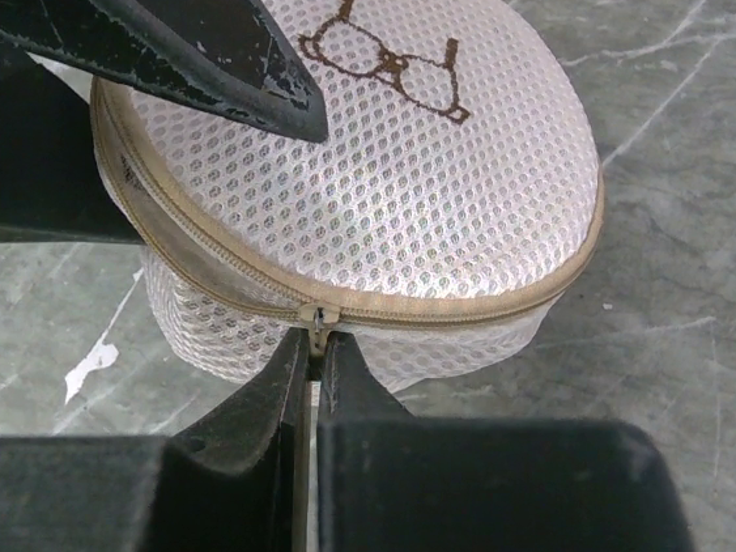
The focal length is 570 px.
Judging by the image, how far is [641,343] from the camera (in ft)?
0.853

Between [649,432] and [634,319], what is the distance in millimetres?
49

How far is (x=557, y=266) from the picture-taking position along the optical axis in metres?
0.159

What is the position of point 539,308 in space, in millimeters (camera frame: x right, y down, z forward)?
(46, 9, 155)

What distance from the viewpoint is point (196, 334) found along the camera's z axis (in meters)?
0.166

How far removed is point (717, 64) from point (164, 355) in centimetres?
31.6

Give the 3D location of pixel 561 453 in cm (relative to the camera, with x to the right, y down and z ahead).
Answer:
(1.1, 1.0, 3.3)

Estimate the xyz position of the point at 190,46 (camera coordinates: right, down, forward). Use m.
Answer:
(-0.030, -0.038, 0.092)

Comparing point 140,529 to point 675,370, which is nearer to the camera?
point 140,529

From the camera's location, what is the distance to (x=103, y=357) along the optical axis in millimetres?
267

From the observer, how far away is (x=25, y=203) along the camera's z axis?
0.133 metres

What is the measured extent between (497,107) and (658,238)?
13.8cm

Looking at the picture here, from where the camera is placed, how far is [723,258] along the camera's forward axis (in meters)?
0.269

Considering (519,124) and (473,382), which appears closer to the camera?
(519,124)

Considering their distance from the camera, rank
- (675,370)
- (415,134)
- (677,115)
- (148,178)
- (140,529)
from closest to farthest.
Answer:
(140,529) < (148,178) < (415,134) < (675,370) < (677,115)

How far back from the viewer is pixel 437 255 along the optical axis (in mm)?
147

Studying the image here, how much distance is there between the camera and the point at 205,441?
0.243 ft

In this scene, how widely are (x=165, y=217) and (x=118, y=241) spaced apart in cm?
2.3

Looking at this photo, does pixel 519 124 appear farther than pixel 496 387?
No

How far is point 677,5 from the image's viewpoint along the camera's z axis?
30.9 cm

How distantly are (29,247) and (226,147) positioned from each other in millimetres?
202

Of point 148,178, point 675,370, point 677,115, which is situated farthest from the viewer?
point 677,115

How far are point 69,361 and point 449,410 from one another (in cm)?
18.1
